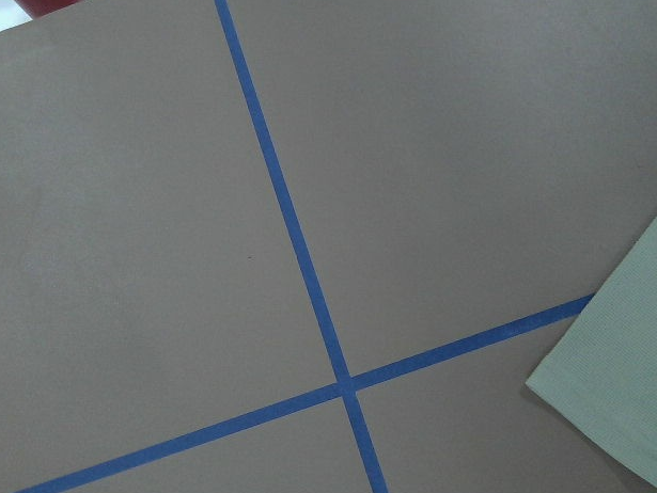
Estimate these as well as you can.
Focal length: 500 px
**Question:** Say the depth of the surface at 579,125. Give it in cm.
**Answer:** Somewhere near 37.5 centimetres.

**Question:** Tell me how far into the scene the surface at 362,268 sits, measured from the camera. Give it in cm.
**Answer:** It's roughly 36.8 centimetres from the lens.

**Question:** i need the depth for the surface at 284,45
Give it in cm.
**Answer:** 42.0 centimetres.

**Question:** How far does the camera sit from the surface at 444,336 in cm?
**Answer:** It's about 34.9 centimetres away.

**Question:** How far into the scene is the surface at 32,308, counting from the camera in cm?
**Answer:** It's 38.8 centimetres away.

